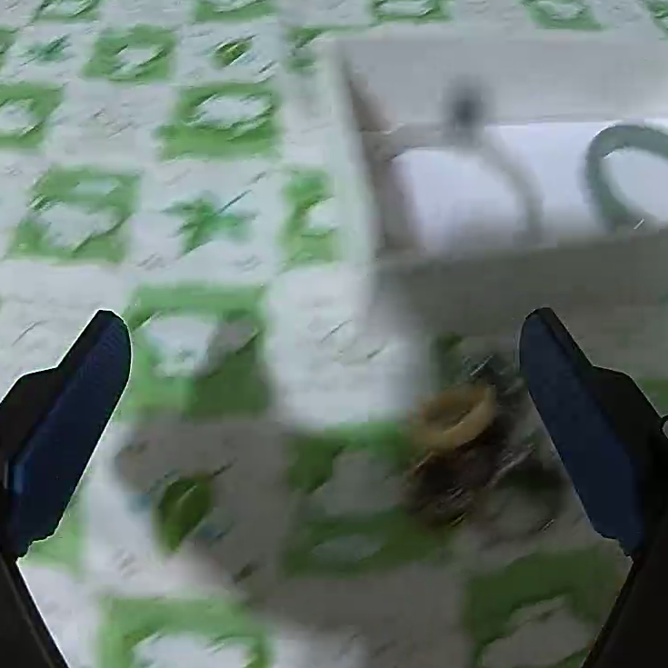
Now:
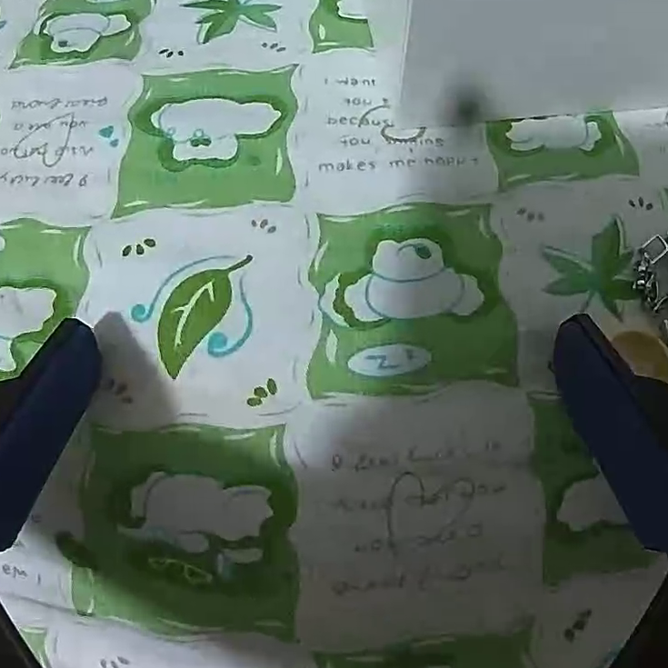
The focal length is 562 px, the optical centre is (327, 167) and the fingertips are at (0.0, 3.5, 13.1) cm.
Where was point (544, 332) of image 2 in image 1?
[476, 522]
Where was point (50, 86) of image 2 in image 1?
[44, 284]
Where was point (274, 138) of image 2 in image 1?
[248, 357]
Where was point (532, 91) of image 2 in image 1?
[476, 318]
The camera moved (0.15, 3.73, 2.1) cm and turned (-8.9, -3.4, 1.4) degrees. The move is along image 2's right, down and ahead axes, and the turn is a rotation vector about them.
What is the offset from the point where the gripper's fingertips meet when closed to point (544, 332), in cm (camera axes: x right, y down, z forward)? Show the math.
Match in image 1: (476, 522)
Lens distortion: too large to triangulate
Estimated depth ≈ 11.2 cm
Right of the camera ≈ 4.7 cm
Down from the camera ≈ 3.6 cm
Offset = (right, down, depth) − fingertips = (4.7, 3.6, 11.2) − (0.0, 3.5, 13.1) = (4.7, 0.1, -1.9) cm
Between the fingers? maybe
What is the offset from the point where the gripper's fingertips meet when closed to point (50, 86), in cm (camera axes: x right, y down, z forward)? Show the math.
Match in image 1: (44, 284)
Lens distortion: too large to triangulate
Estimated depth ≈ 15.2 cm
Right of the camera ≈ -8.3 cm
Down from the camera ≈ -2.4 cm
Offset = (right, down, depth) − fingertips = (-8.3, -2.4, 15.2) − (0.0, 3.5, 13.1) = (-8.3, -5.9, 2.1) cm
Between the fingers? no
